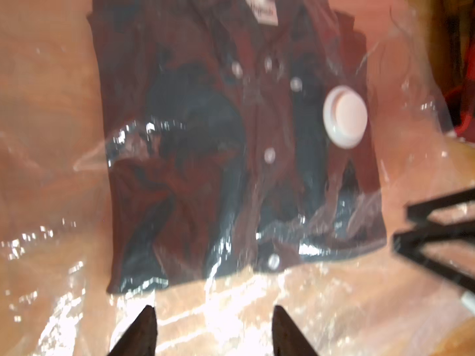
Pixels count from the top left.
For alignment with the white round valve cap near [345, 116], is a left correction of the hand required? No.
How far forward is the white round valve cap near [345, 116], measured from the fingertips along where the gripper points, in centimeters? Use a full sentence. The approach-axis offset between the TCP and the white round valve cap near [345, 116] is 13.9 centimeters.
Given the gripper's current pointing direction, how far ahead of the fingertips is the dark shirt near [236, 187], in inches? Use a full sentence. The dark shirt near [236, 187] lies ahead of the gripper tips, along the gripper axis, by 3.7 inches.
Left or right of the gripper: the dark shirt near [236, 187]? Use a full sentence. From the hand's current position, the dark shirt near [236, 187] is to the right.
